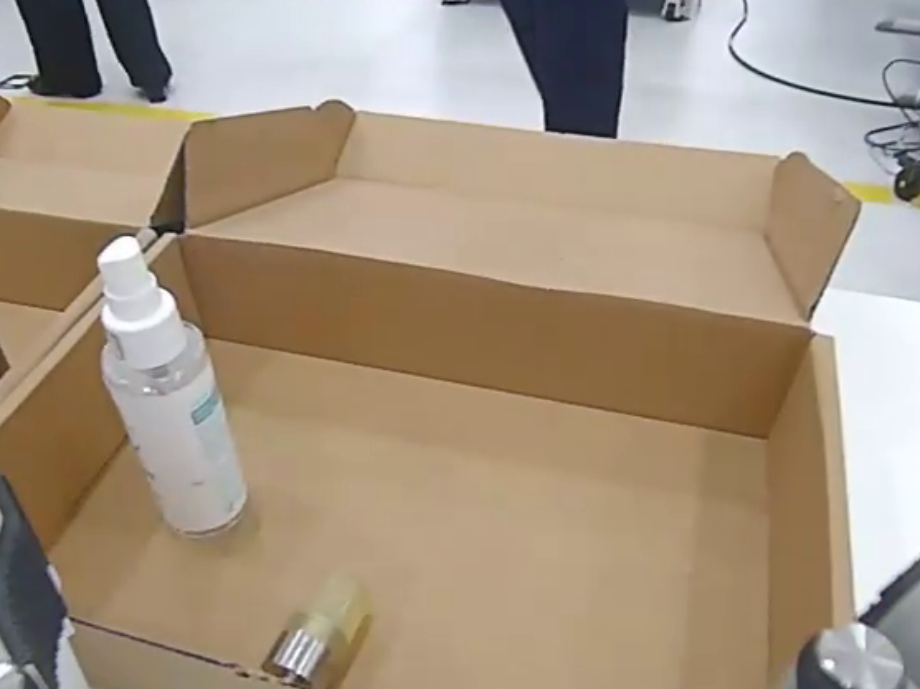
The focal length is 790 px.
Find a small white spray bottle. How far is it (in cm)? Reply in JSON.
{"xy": [161, 380], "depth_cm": 29.1}
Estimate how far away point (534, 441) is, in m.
0.391
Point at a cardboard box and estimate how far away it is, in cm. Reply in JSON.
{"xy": [527, 385], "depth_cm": 40.9}
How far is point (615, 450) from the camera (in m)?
0.385
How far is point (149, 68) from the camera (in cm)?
208.4
